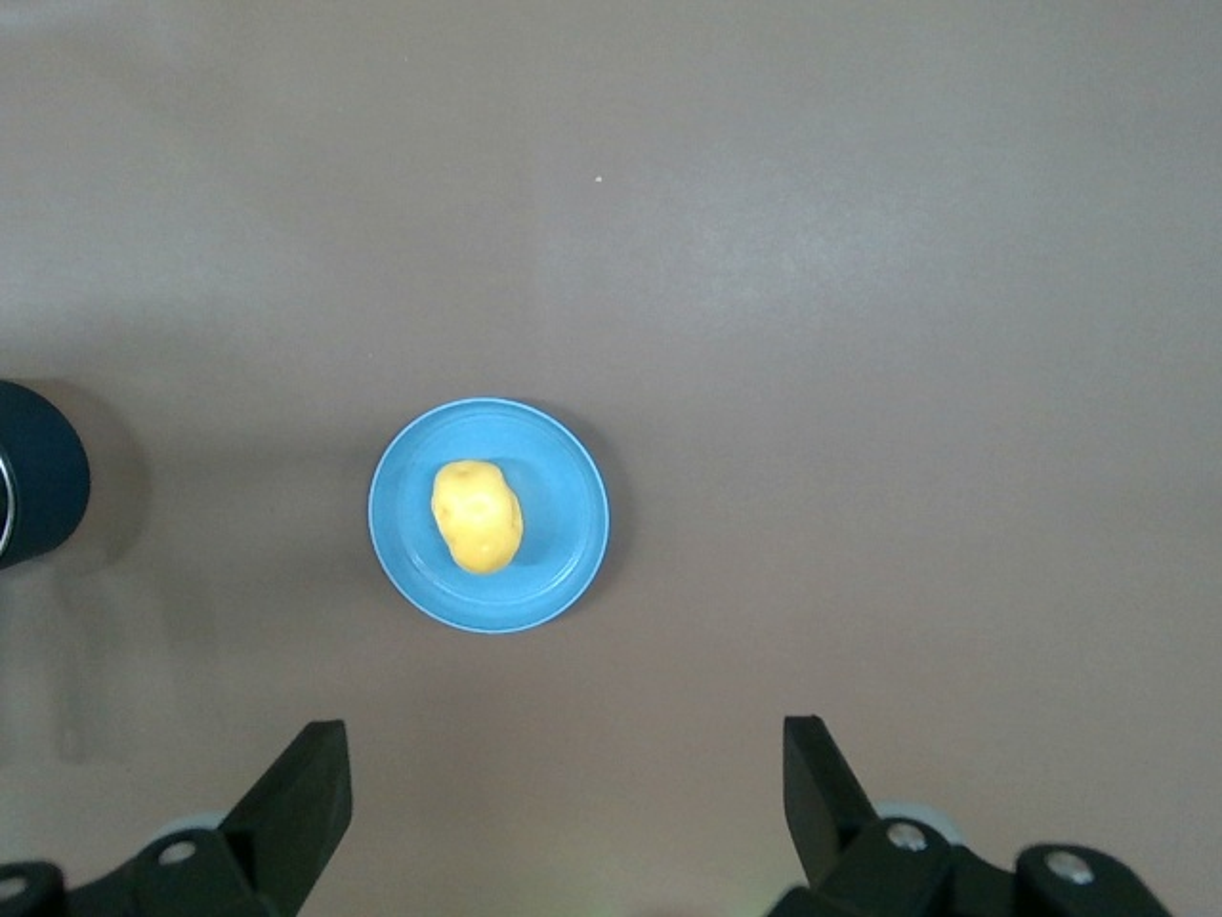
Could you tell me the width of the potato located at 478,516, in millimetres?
~64 mm.
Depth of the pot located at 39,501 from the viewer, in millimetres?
~574 mm.
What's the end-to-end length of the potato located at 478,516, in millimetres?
~91 mm.
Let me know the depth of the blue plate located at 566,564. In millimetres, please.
~618 mm.
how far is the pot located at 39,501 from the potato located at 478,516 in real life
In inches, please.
~13.7 in.
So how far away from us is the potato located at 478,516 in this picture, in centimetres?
~56.3 cm.
